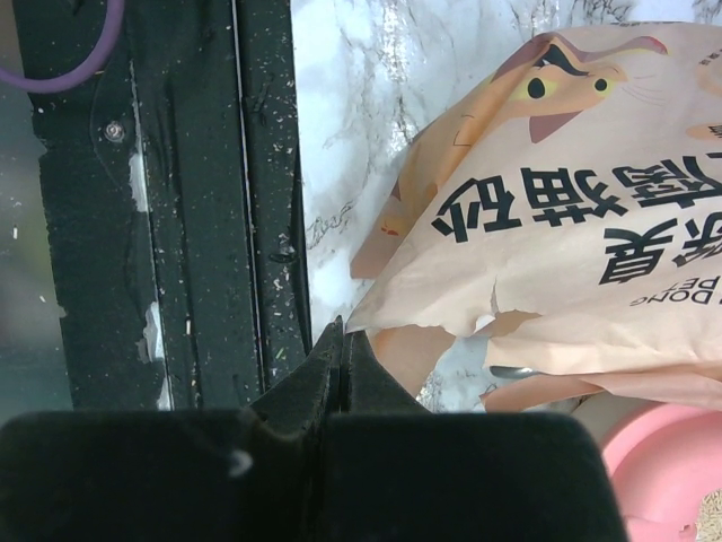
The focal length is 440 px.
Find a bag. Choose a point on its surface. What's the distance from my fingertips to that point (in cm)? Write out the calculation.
Where the fingertips would meet: pixel (345, 332), depth ≈ 14.9 cm
Bag: pixel (549, 220), depth ≈ 13.6 cm
Ahead = object depth − fingertip depth = 13.6 − 14.9 = -1.3 cm
Right of the fingertips ≈ 6.3 cm
Down from the fingertips ≈ -3.6 cm
Total distance = √(ahead² + right² + down²) = √((-1.3)² + 6.3² + (-3.6)²) = 7.4 cm
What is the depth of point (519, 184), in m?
0.145
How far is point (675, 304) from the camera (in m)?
0.172
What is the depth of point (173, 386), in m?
0.294
